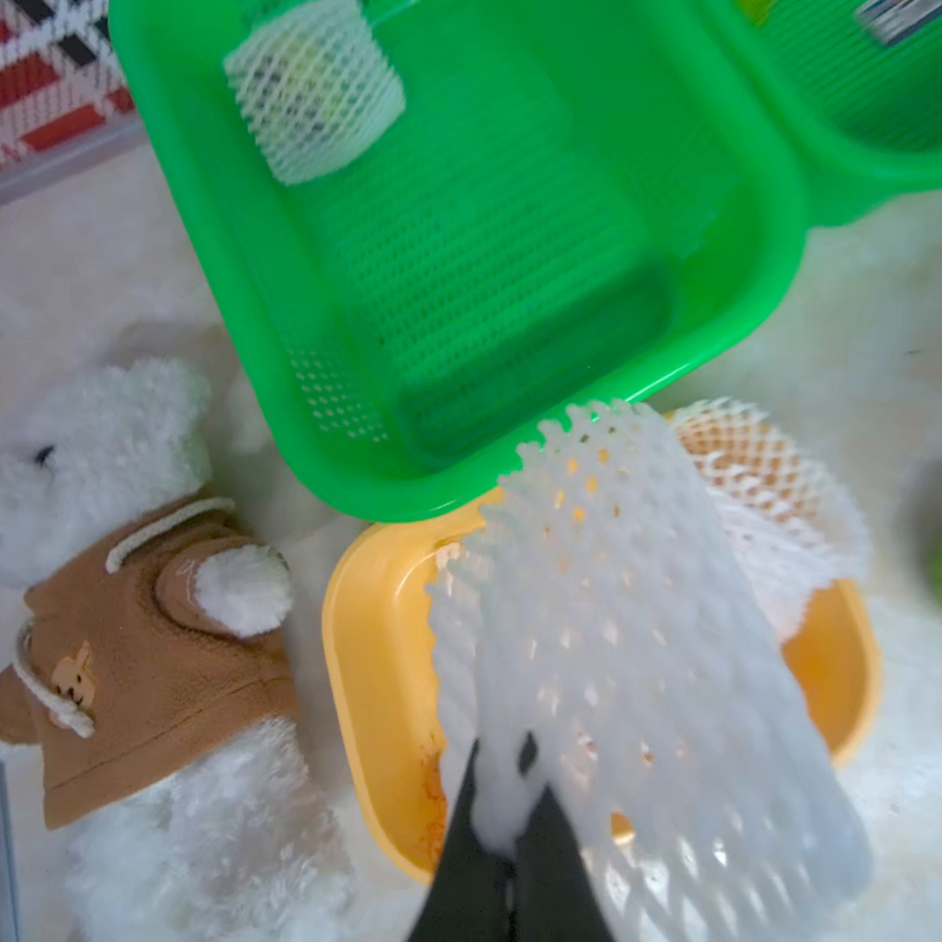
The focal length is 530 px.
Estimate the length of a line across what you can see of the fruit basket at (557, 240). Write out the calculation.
True size ≈ 27.0 cm
Edges: (210, 285), (733, 68)
Size in the image = sqrt((733 - 210)^2 + (285 - 68)^2) = 566 px
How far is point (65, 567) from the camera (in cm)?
26.2
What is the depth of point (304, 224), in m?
0.369
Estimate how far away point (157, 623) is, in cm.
24.8
